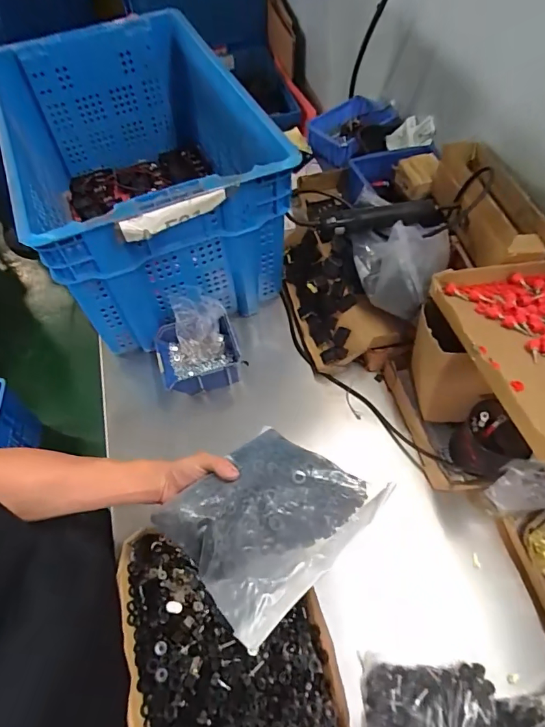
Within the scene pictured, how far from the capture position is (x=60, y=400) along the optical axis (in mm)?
1911

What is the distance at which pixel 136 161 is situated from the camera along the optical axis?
104.2 cm

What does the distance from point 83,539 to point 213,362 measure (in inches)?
14.41

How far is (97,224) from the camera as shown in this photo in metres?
0.563

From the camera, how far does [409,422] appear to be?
2.313 feet

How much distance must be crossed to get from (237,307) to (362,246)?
0.266m

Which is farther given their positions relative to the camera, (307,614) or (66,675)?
(307,614)

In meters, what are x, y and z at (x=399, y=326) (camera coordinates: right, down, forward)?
(0.216, -0.062, 0.739)

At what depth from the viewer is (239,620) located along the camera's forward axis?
0.378m

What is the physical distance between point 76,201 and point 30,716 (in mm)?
956

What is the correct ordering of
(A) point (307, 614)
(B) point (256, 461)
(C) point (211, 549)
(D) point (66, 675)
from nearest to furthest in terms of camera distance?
(D) point (66, 675)
(C) point (211, 549)
(B) point (256, 461)
(A) point (307, 614)

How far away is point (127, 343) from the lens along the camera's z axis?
0.790 meters

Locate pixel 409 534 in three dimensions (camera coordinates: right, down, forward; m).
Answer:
(0.252, 0.314, 0.784)

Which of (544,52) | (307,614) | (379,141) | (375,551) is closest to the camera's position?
(307,614)

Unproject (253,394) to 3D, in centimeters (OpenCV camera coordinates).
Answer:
(-4.7, 7.6, 103.5)

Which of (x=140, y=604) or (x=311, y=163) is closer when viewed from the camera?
(x=140, y=604)

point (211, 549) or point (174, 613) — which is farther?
point (174, 613)

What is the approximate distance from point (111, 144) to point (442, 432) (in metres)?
0.951

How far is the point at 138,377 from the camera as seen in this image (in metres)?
0.828

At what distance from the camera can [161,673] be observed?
526 mm

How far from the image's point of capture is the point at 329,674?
1.745ft

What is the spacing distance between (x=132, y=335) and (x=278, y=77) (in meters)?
1.638

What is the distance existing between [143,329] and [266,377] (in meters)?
0.335
